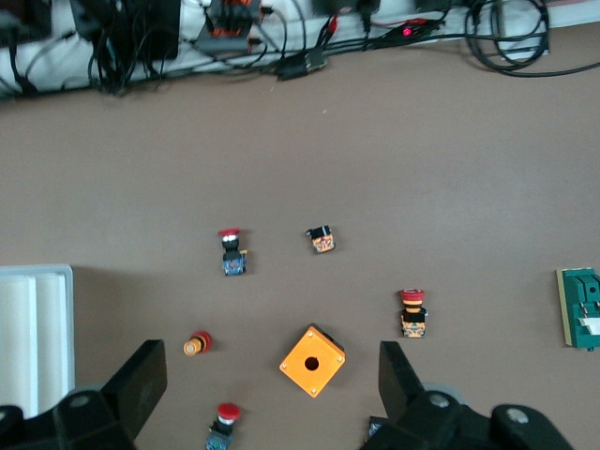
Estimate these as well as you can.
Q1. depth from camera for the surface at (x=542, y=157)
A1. 59.5 centimeters.

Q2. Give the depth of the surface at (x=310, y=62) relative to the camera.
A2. 63.0 centimeters.

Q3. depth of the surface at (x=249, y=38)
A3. 64.9 centimeters.

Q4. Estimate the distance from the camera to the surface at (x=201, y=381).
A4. 63.8 centimeters.

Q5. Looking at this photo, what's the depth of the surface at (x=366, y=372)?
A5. 60.7 centimeters.

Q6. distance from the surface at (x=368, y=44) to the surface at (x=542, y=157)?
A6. 34.8 centimeters.

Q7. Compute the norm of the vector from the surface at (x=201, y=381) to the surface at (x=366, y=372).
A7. 28.8 centimeters.

